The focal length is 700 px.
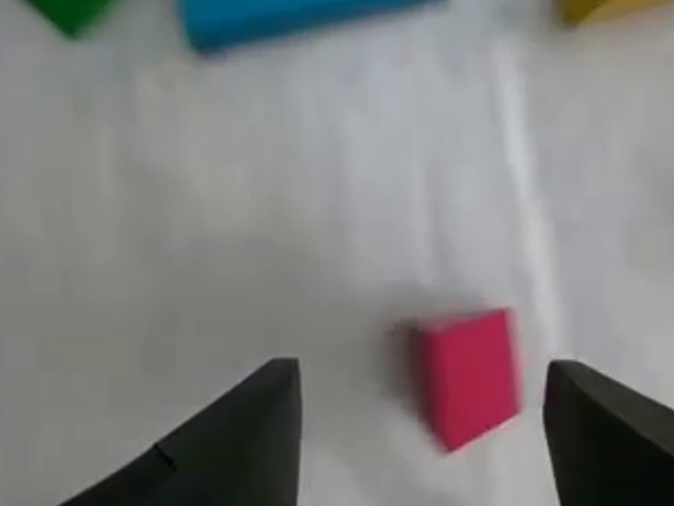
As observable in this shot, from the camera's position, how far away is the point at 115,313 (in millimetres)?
195

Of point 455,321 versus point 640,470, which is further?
point 455,321

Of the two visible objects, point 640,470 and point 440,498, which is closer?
point 640,470

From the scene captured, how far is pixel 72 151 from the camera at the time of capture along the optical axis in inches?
7.68

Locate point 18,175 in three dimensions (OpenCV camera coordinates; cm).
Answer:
(-8.7, -2.1, 19.4)

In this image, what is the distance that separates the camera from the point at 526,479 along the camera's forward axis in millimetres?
201

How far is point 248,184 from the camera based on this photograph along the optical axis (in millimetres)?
197

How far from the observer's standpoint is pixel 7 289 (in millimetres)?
194

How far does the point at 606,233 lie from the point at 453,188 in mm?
47

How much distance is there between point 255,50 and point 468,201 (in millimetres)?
73

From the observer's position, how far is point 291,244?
0.649 ft

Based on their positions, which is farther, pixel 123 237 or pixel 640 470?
pixel 123 237

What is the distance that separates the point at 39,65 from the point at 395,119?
0.325ft

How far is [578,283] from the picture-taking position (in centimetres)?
20.2

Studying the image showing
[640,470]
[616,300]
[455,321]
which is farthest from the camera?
[616,300]

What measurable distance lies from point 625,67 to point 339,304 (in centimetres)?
10.8

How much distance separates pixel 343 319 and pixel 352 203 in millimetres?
33

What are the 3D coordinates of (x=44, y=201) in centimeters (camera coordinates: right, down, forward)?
(-8.0, -1.4, 19.4)

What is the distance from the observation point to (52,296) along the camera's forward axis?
19.4cm

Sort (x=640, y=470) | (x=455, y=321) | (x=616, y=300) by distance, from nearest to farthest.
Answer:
(x=640, y=470) < (x=455, y=321) < (x=616, y=300)

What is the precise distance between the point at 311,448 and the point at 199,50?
11.4 cm

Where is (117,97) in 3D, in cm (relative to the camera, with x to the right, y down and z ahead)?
(-6.1, -4.3, 19.6)

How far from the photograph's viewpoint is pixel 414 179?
0.656 ft
